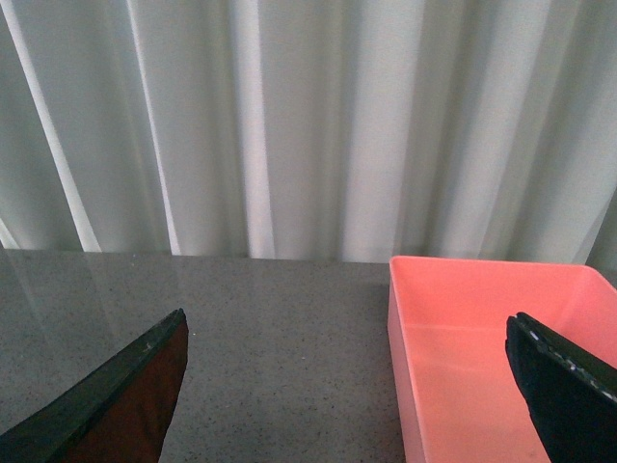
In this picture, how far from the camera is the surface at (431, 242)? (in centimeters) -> 67.7 cm
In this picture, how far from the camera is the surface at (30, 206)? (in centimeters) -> 66.8 cm
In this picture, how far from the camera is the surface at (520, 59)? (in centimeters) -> 47.5 cm
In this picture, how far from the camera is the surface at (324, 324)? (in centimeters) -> 52.8 cm
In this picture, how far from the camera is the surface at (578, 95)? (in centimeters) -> 53.0 cm
